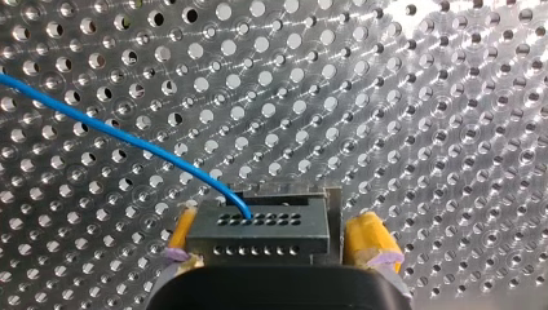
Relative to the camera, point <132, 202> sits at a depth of 265 millimeters.
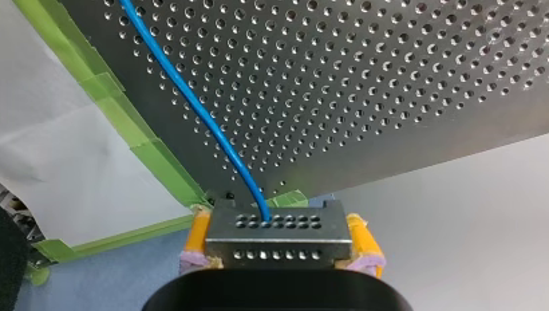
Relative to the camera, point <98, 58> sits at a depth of 400 millimeters.
